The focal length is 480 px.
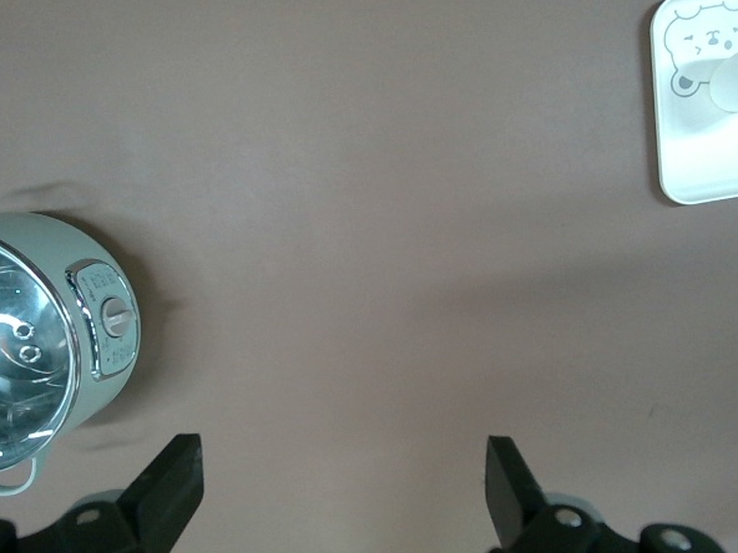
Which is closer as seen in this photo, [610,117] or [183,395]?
[610,117]

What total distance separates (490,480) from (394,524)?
0.54m

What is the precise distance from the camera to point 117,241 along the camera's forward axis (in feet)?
1.83

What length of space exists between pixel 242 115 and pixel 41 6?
0.782 feet

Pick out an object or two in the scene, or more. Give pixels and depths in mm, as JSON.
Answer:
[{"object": "cup", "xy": [734, 81], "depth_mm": 477}]

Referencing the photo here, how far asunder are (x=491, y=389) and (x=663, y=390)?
0.689ft

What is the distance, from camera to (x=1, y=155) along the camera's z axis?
0.54m

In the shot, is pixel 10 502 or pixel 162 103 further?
pixel 10 502

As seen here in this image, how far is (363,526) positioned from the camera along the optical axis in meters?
0.61

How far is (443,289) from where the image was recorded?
561 mm

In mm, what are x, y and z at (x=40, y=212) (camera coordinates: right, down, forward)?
(-377, -74, 554)

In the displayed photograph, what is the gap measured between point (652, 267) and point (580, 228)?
9.8 cm

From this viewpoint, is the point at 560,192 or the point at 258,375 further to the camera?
the point at 258,375

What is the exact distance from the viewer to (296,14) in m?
0.52

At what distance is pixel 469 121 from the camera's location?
1.740 feet

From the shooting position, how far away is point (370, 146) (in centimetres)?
53.6

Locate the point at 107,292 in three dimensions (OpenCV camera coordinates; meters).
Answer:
(-0.266, 0.016, 0.491)

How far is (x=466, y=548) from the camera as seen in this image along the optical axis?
61.6 centimetres
